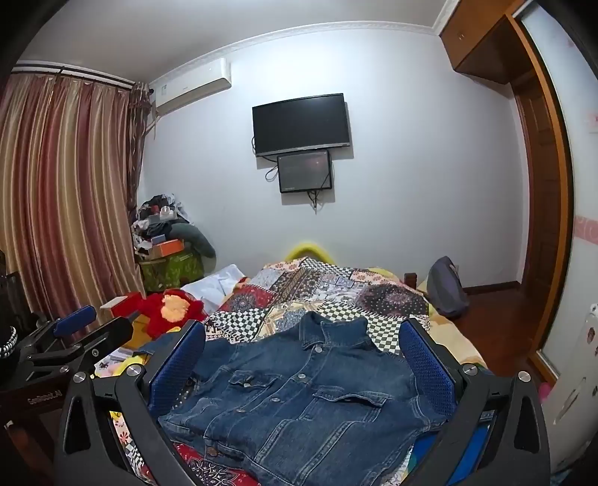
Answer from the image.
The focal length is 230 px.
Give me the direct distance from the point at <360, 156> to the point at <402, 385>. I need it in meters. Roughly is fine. Roughly 1.60 meters.
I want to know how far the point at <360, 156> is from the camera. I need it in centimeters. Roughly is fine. It's 160 centimeters away.
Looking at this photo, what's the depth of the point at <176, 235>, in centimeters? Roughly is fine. That's 169 centimeters.
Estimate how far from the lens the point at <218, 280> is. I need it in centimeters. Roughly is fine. It's roughly 125 centimeters from the lens.
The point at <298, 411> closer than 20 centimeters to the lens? no
